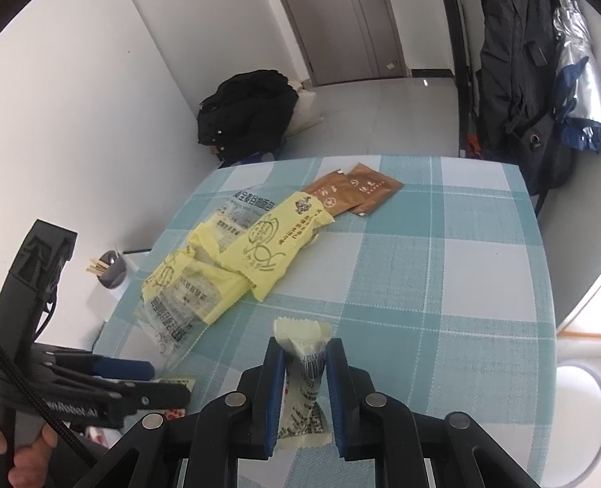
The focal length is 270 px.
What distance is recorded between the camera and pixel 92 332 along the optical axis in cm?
75.5

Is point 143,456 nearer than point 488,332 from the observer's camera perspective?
Yes

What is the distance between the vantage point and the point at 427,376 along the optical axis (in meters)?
0.14

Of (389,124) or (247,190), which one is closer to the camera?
(247,190)

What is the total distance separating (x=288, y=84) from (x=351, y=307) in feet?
4.39

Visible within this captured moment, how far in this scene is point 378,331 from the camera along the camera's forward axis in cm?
17.7

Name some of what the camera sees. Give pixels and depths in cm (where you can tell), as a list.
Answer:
- pale snack wrapper (303, 384): 10.7 cm
- dark coat (517, 68)

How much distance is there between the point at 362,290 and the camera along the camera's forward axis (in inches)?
8.05

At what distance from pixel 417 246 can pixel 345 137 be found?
4.073ft

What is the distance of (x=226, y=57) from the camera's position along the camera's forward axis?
4.371 ft

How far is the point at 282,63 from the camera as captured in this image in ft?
6.28

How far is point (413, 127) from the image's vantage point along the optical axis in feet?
4.01

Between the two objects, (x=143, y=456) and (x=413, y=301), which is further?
(x=413, y=301)

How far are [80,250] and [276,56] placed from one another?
76.76 inches

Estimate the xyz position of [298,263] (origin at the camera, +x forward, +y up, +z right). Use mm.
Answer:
(244, -17, -2)

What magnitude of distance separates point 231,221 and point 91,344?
0.92 metres

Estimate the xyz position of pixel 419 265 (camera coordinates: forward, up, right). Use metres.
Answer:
(0.201, -0.015, 0.093)

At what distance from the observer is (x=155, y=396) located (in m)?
0.14
